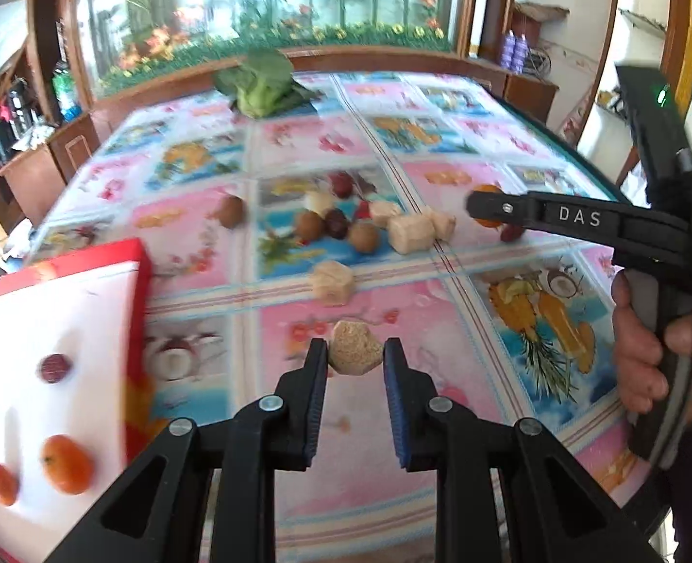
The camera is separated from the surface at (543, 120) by 122.7 cm.
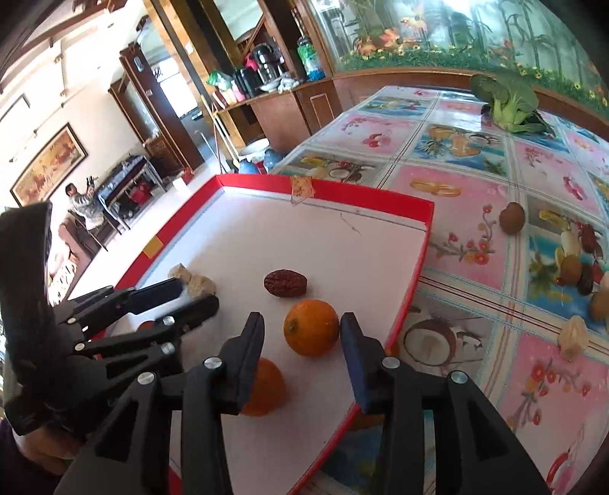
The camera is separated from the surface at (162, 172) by 332.4 cm.
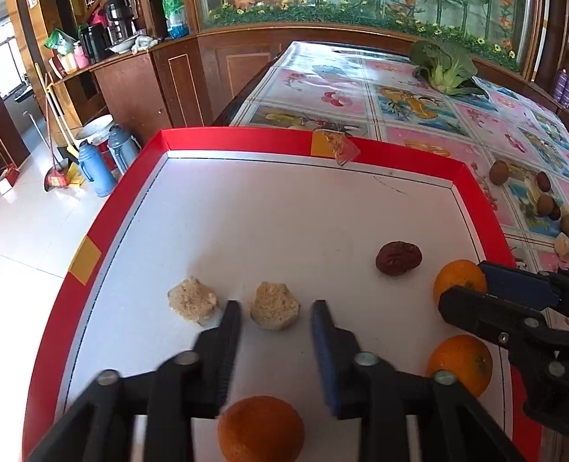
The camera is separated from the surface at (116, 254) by 14.7 cm.
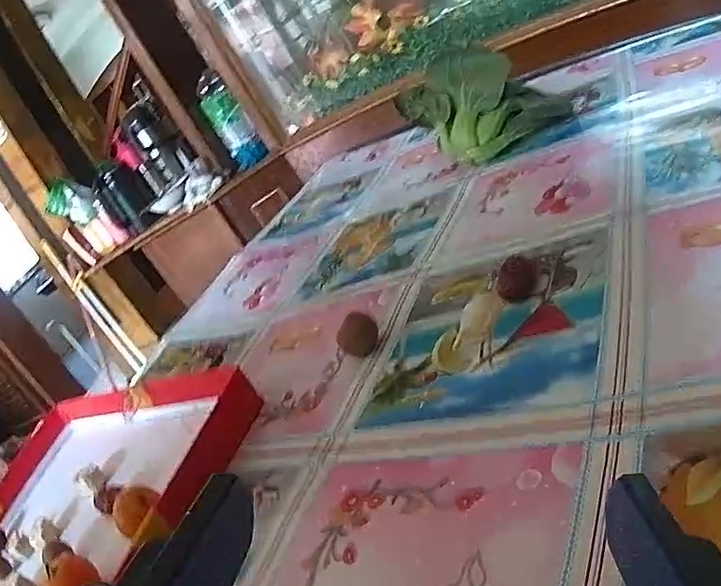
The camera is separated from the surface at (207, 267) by 176.3 cm.
